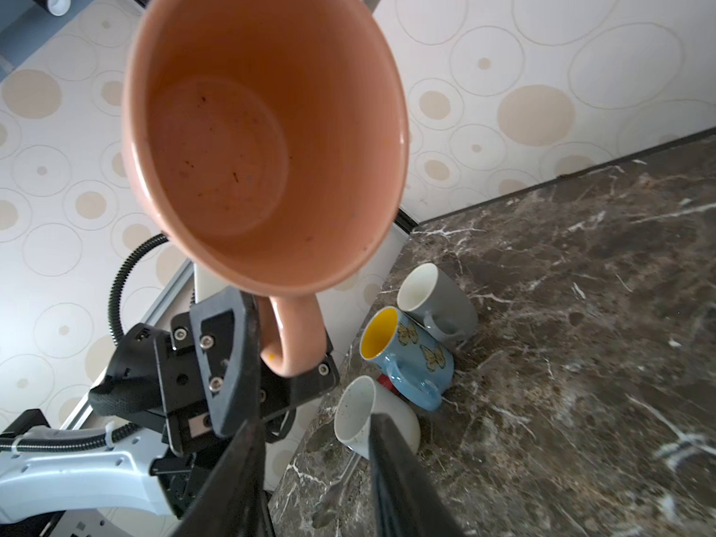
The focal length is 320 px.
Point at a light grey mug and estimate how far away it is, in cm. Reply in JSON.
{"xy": [433, 300], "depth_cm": 43.8}
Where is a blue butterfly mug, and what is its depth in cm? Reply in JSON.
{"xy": [399, 345], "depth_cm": 42.7}
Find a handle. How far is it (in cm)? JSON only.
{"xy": [294, 342], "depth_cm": 11.0}
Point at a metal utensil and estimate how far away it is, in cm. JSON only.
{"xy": [329, 504], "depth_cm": 51.9}
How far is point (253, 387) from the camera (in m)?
0.141
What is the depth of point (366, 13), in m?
0.100
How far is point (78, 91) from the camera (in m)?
0.709
